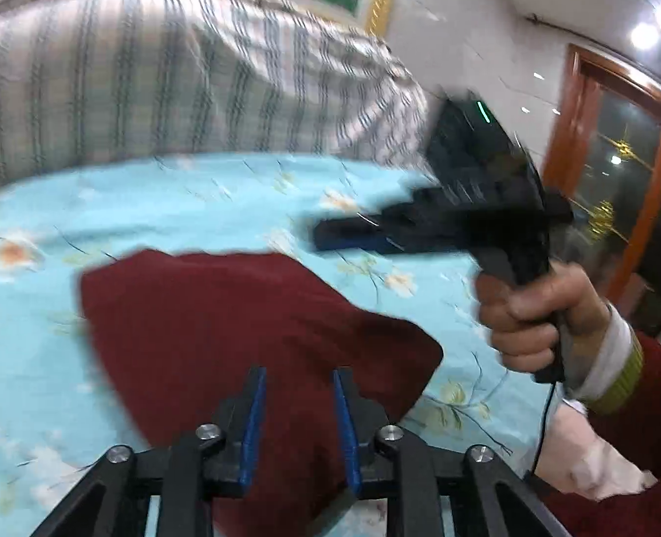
Which is nearer to the camera, would you say: the spot at (134, 236) or the spot at (330, 120)?
spot at (134, 236)

Which is nearer to the camera, would you say: the spot at (313, 168) or the spot at (204, 318)?
spot at (204, 318)

Which is nearer to the camera, would you say: the spot at (414, 75) or the spot at (448, 465)?
spot at (448, 465)

How far does the camera sit from the spot at (452, 286) in centimeters? Just the number.
47.5

How long would a straight line from the spot at (134, 236) to the spot at (448, 465) be in centimeters? Just the number.
43.2

Let me check the distance from the spot at (313, 168) to the spot at (204, 318). Give it in centimeters. Just the number.
56.4

